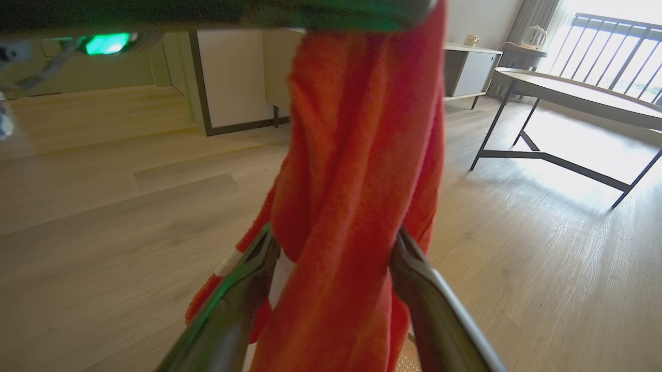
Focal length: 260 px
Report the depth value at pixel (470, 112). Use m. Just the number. 2.332
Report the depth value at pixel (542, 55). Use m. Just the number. 2.552
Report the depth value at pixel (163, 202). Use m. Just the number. 0.883
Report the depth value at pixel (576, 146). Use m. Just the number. 1.877
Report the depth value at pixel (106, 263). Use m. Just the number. 0.658
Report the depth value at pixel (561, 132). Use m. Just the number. 2.164
